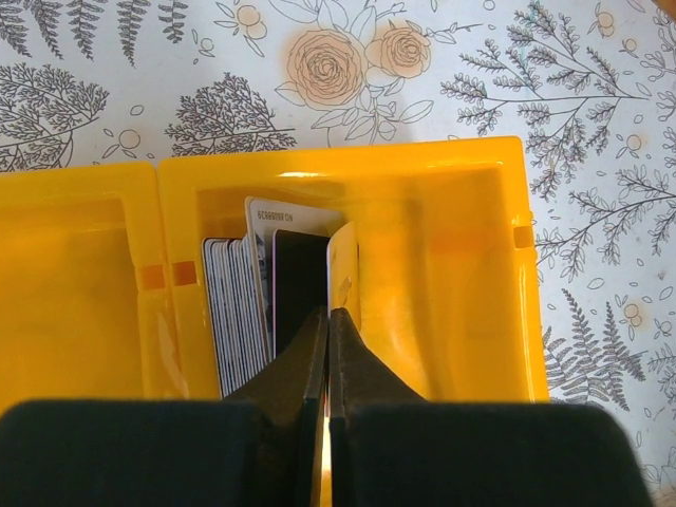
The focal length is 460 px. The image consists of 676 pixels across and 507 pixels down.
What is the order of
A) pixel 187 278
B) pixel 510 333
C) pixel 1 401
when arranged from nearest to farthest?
1. pixel 187 278
2. pixel 510 333
3. pixel 1 401

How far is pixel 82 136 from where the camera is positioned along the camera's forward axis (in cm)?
20.7

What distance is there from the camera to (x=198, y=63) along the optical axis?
216 mm

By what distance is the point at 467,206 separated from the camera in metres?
0.18

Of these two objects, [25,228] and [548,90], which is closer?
[25,228]

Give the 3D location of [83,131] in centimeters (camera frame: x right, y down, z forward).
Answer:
(-11.6, -5.6, 20.7)

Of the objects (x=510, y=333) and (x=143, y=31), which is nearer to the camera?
(x=510, y=333)

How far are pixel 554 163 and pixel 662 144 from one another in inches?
2.78

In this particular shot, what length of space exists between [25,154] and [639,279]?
0.32 metres

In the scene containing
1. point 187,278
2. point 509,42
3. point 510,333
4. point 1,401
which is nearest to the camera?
point 187,278

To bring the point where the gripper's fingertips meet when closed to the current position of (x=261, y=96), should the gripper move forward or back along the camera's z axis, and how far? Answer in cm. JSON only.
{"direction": "forward", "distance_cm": 7.1}

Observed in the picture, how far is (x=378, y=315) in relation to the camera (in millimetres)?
222

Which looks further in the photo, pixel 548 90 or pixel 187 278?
pixel 548 90

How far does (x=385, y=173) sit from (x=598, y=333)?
0.17 meters

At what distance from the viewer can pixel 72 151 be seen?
20.6 centimetres

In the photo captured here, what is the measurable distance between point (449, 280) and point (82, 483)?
18.8cm

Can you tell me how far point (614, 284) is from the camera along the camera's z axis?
0.819 feet

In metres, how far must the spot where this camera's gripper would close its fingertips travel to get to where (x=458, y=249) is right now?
0.07

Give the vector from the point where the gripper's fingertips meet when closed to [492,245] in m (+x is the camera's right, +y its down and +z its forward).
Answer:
(0.058, -0.023, 0.014)

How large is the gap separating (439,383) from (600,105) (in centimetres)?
17.7

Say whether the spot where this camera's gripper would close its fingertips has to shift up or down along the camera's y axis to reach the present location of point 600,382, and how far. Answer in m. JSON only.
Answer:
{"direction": "down", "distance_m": 0.051}

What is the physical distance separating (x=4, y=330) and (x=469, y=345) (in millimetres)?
201

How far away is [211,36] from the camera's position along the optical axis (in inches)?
8.55

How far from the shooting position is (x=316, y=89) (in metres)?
0.23

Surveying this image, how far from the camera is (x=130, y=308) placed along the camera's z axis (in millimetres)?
205

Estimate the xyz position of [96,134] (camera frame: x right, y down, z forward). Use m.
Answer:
(-0.111, -0.055, 0.208)

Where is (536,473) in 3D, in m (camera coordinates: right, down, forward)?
(0.013, 0.015, 0.030)
